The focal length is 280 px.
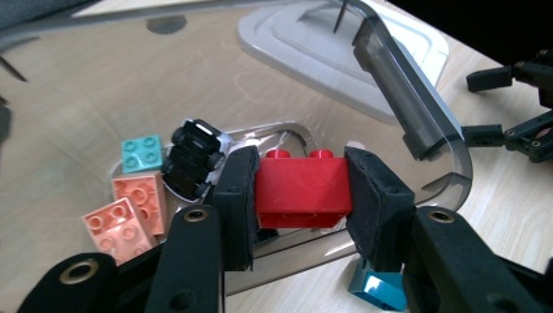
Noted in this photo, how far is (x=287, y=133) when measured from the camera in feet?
0.94

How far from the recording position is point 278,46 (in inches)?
8.58

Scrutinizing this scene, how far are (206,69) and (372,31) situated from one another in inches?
4.90

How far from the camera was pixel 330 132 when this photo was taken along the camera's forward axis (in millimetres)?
295

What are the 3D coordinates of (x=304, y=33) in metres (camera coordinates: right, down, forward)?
(0.021, -0.092, 0.210)

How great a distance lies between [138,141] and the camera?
0.809ft

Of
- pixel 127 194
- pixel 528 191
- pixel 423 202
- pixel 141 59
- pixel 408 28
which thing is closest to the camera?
pixel 423 202

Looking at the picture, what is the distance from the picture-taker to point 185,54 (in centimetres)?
20.2

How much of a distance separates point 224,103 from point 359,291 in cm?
20.9

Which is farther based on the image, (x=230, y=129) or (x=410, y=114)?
(x=230, y=129)

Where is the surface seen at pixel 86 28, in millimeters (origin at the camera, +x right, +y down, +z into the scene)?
(-112, -76, 166)

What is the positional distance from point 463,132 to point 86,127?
338mm

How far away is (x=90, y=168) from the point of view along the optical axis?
0.23 m

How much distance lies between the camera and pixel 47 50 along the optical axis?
0.17m

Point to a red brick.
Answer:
[301, 189]

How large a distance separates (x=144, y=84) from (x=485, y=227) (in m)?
0.32

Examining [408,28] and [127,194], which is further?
[408,28]

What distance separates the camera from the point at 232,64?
0.747ft
